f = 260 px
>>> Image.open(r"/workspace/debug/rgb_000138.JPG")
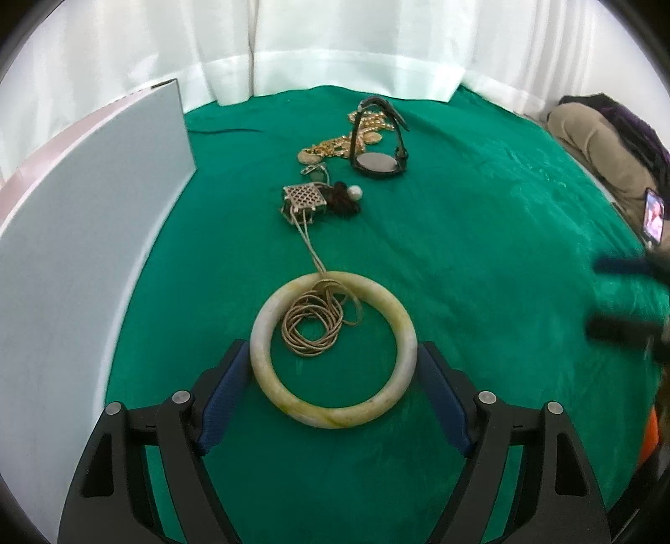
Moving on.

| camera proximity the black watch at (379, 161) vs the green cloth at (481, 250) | green cloth |
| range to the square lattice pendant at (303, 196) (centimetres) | 17 |
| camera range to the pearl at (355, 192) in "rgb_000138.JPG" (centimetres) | 17 |
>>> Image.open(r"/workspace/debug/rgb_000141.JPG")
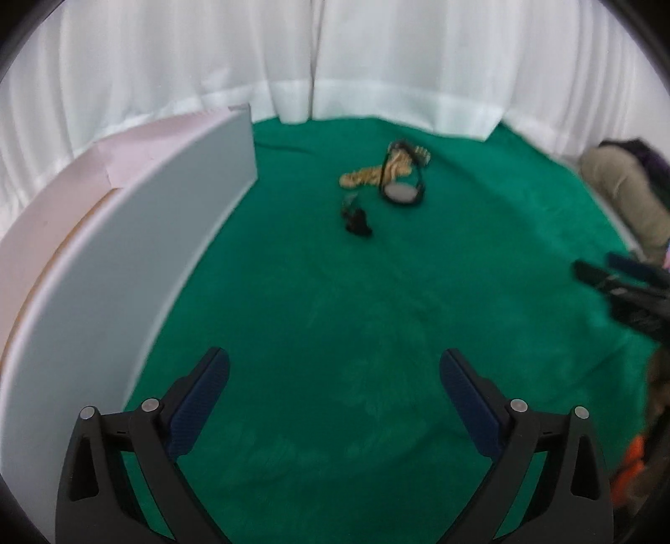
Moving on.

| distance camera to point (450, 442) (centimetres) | 12 |
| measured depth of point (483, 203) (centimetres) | 27 |
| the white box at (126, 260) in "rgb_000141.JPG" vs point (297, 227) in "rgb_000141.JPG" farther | point (297, 227) in "rgb_000141.JPG" |
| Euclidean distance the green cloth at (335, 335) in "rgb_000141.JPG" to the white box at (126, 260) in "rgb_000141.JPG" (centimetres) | 14 |
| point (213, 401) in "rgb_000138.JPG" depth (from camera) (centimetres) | 7 |
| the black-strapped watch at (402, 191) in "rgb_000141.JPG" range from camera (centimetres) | 27 |
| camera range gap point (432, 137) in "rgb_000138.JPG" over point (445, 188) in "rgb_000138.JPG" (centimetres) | 6 |
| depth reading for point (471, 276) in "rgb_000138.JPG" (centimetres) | 14 |
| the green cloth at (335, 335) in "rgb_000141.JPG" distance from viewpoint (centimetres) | 17 |
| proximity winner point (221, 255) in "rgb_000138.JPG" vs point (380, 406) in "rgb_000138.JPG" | point (380, 406) in "rgb_000138.JPG" |
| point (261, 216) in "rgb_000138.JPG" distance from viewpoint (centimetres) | 17 |
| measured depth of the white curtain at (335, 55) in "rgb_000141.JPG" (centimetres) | 35 |
